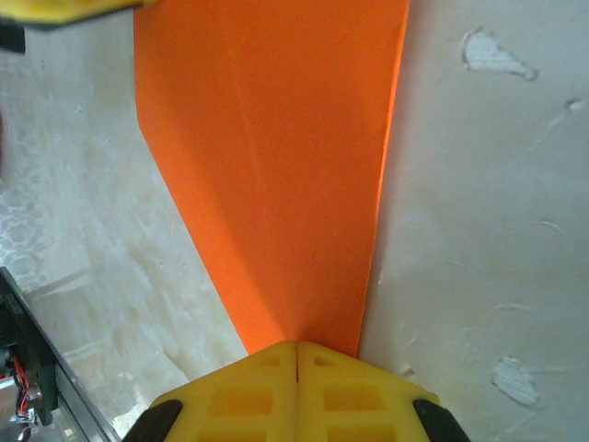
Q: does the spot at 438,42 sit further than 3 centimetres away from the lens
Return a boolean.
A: True
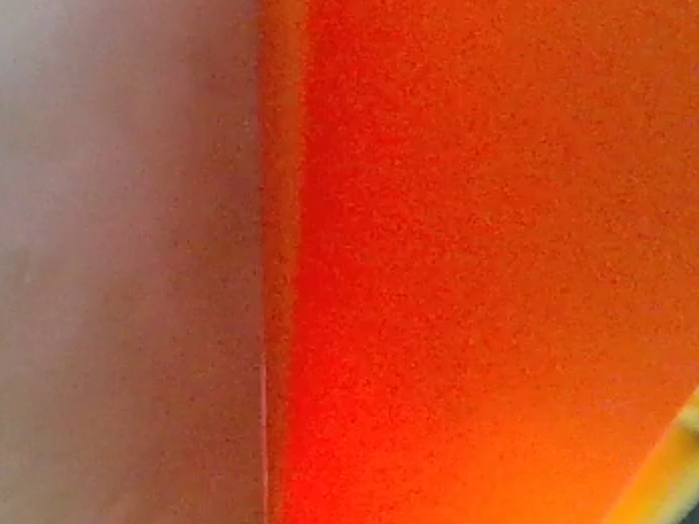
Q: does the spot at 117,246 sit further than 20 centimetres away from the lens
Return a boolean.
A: False
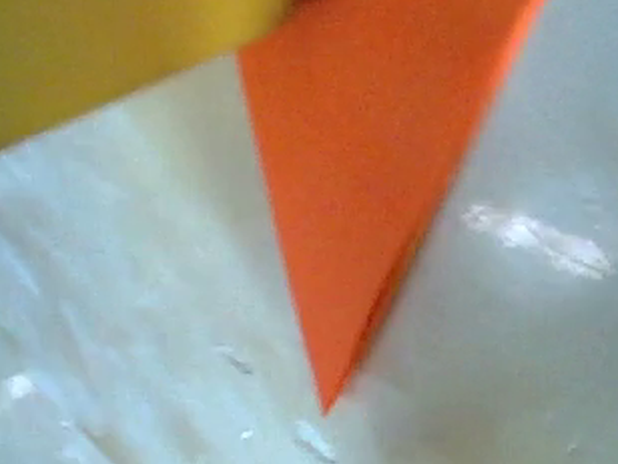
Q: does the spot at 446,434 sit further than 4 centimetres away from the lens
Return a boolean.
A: True
